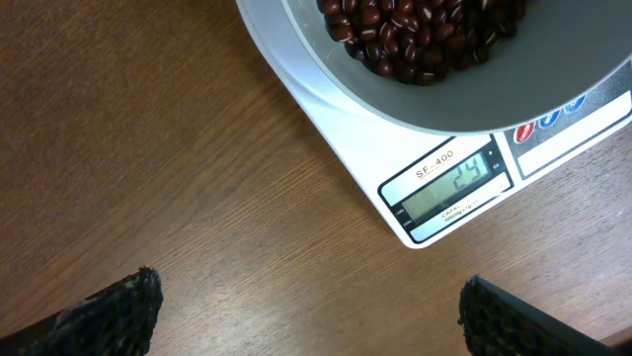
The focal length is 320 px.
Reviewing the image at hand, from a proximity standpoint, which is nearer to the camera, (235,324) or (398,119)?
(398,119)

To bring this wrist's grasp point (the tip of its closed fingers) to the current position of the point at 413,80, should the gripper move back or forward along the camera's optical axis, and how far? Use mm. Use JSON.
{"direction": "forward", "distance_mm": 34}

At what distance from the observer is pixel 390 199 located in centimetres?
18.2

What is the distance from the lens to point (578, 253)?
23.5 cm

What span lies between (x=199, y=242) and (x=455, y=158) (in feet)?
0.540

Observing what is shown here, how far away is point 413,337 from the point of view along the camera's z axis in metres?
0.258

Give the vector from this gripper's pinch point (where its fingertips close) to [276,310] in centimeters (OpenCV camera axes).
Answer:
(-2.9, 6.3, 14.1)

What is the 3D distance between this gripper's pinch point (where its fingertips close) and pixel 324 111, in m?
0.089

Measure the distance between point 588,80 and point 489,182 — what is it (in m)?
0.097

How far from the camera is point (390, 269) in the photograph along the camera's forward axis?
22.9 centimetres

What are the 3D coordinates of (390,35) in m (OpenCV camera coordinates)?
(0.028, -0.055, 0.122)

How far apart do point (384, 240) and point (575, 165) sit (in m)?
0.132

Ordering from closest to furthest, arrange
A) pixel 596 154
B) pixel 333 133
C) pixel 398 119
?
pixel 398 119
pixel 333 133
pixel 596 154

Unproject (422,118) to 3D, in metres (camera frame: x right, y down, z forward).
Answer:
(0.034, -0.020, 0.103)

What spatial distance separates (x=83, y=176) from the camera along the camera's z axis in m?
0.186

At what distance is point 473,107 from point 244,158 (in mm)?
124

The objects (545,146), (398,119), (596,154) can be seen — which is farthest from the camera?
(596,154)

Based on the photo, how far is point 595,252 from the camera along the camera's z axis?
236 millimetres

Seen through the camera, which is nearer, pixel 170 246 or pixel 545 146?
pixel 545 146

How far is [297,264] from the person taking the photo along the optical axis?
221 millimetres

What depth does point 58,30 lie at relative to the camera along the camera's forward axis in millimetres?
156

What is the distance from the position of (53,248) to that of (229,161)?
0.130 meters

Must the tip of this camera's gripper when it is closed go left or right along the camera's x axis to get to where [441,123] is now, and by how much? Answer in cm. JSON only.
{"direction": "right", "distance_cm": 4.1}

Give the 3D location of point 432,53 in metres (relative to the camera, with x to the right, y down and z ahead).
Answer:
(0.045, -0.049, 0.124)

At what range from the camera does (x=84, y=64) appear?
6.40 inches

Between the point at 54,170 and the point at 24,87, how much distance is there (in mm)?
46

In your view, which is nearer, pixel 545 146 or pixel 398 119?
pixel 398 119
